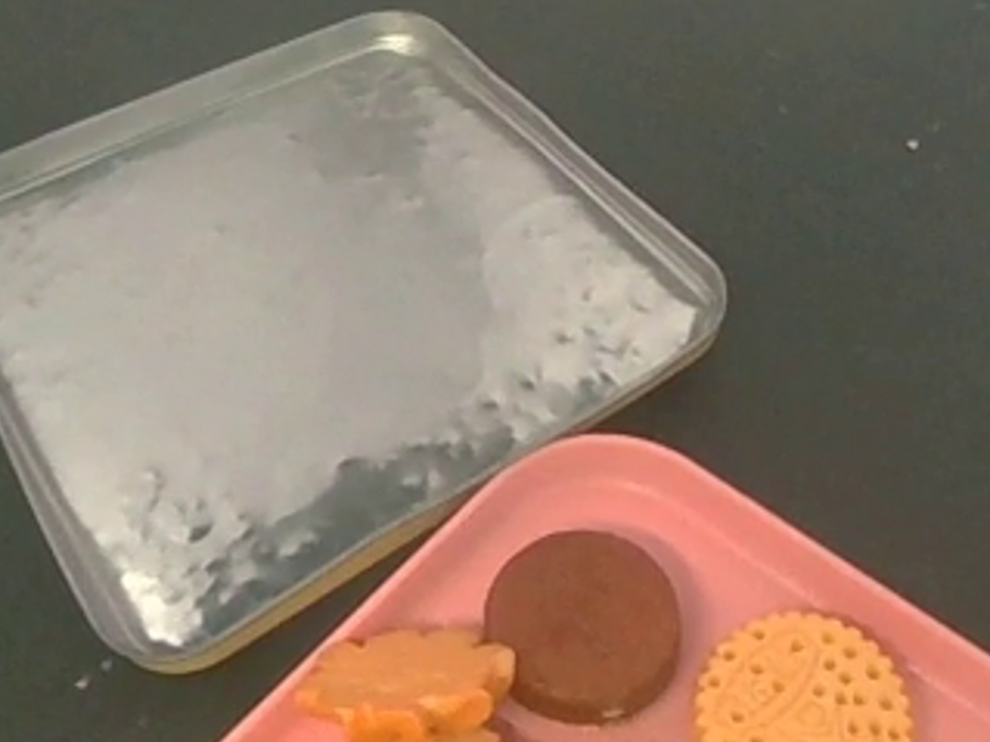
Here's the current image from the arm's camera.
Question: If you covered the half of the photo that does show the lid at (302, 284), which half would stay visible, left or right?
Answer: right

Question: Which side, right or left, should the arm veer to avoid clipping the lid?
Answer: right

